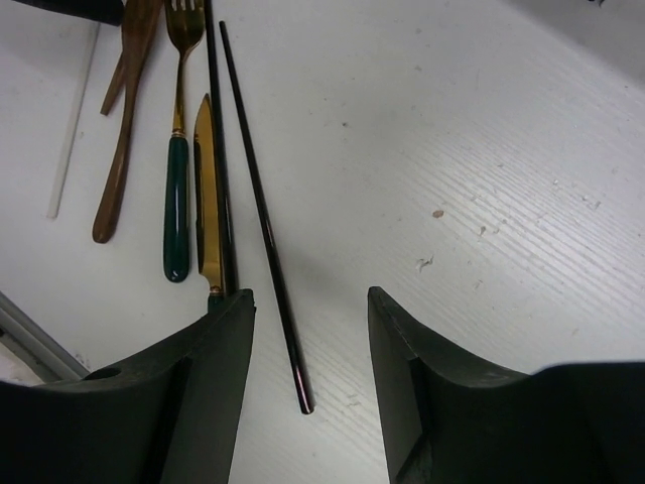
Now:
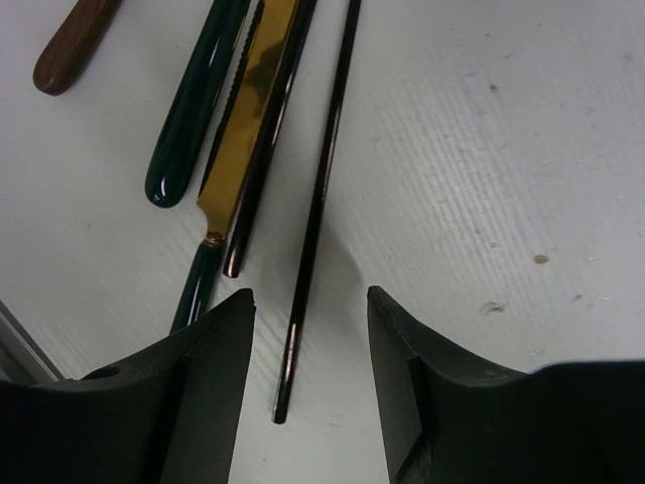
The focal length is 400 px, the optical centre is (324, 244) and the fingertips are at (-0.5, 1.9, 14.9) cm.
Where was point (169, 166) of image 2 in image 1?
[173, 258]
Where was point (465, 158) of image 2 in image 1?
[350, 172]
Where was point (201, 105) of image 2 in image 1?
[179, 220]
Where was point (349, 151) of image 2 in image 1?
[276, 203]
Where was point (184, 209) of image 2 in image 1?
[193, 279]
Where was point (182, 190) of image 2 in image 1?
[186, 269]
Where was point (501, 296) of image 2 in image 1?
[425, 252]
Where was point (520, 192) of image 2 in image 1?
[395, 175]
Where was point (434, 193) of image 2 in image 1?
[343, 200]
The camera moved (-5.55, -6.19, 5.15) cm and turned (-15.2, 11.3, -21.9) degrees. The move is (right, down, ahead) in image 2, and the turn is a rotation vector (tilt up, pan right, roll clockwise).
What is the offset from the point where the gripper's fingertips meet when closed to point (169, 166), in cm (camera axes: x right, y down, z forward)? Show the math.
Same point in image 1: (173, 258)
Lens distortion: small
Without the rotation = (173, 258) rotated by (15.2, -11.3, 21.9) degrees = (94, 64)
Disparity in y = 64 - 166 = -102 px
Pixels from centre = 64 - 244 = -180 px
Depth = (focal length × move down - pixels from centre × move ahead) / disparity = (400 × (-6.19) - (-180) × 5.15) / (-102) = (-2476 - (-927)) / (-102) = -1549 / (-102) = 15.2 cm
Right of the camera = (x - centre x) × depth / focal length = (169 - 324) × 15.2 / 400 = -5.9 cm
Down from the camera = (y - centre y) × depth / focal length = (166 - 244) × 15.2 / 400 = -3.0 cm
Offset = (right, down, depth) - fingertips = (-5.9, -3.0, 15.2) - (-0.5, 1.9, 14.9) = (-5.4, -4.9, 0.3) cm
Between the fingers? no
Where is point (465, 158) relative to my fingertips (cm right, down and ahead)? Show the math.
Same point in image 1: (350, 172)
Lens distortion: small
Without the rotation = (350, 172) rotated by (15.2, -11.3, 21.9) degrees = (320, 58)
Disparity in x = 320 - 465 = -145 px
Pixels from centre = 320 - 324 = -4 px
Depth = (focal length × move right - pixels from centre × move ahead) / disparity = (400 × (-5.55) - (-4) × 5.15) / (-145) = (-2220 - (-20.6)) / (-145) = -2199.4 / (-145) = 15.2 cm
Right of the camera = (x - centre x) × depth / focal length = (465 - 324) × 15.2 / 400 = 5.4 cm
Down from the camera = (y - centre y) × depth / focal length = (158 - 244) × 15.2 / 400 = -3.3 cm
Offset = (right, down, depth) - fingertips = (5.4, -3.3, 15.2) - (-0.5, 1.9, 14.9) = (5.9, -5.2, 0.3) cm
Between the fingers? no
